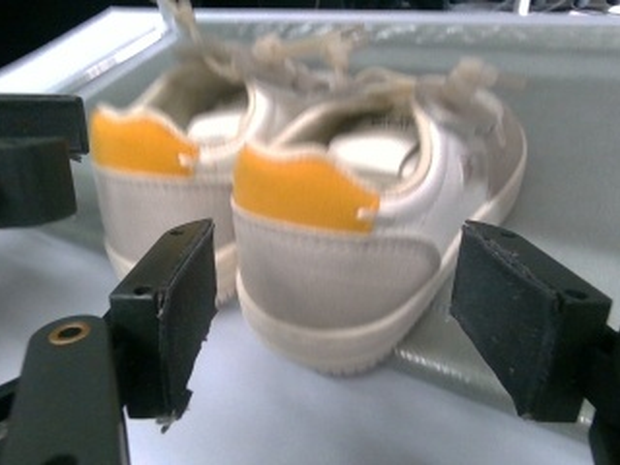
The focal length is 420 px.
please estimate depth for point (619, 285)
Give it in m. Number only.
0.149
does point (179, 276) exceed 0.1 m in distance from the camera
no
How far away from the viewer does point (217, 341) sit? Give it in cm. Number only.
15.9
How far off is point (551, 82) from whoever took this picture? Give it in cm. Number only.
24.6
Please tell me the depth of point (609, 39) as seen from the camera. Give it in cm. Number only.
26.6
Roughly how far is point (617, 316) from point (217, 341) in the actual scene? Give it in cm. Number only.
13.8
